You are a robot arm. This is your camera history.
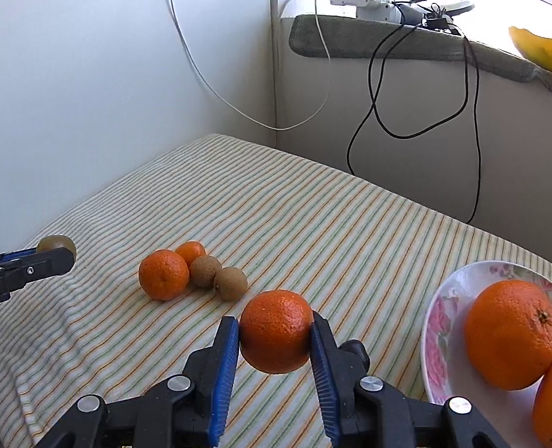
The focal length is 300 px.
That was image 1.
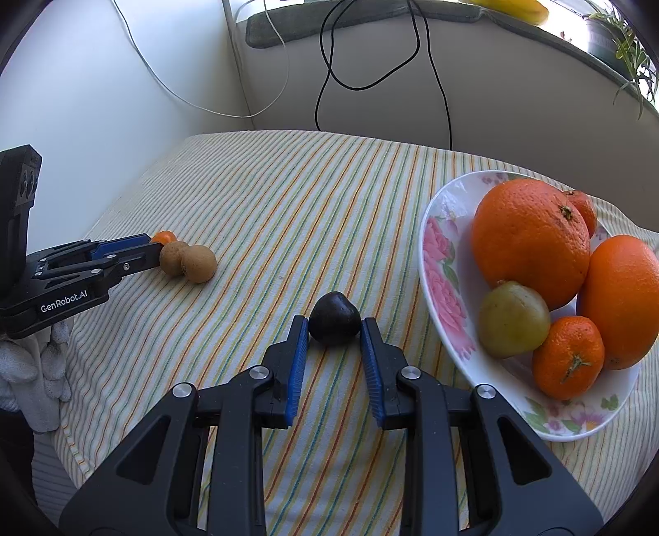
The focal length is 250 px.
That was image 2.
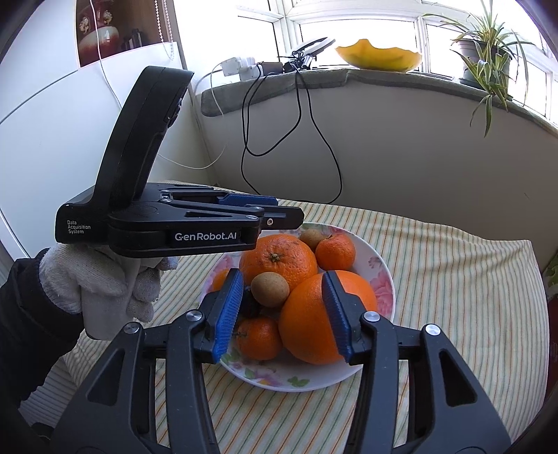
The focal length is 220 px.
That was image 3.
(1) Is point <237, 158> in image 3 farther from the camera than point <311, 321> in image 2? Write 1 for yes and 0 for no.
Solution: 1
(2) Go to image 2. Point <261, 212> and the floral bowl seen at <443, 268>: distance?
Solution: ~14.0 cm
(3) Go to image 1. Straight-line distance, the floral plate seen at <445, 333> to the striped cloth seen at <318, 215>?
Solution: ~16.5 cm
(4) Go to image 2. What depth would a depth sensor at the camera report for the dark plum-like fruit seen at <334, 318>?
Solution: ~11.3 cm
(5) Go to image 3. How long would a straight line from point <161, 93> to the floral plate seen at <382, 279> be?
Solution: ~20.9 cm
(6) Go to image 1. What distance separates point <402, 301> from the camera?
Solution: ~21.1 cm
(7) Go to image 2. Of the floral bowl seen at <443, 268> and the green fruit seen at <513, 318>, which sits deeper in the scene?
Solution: the floral bowl
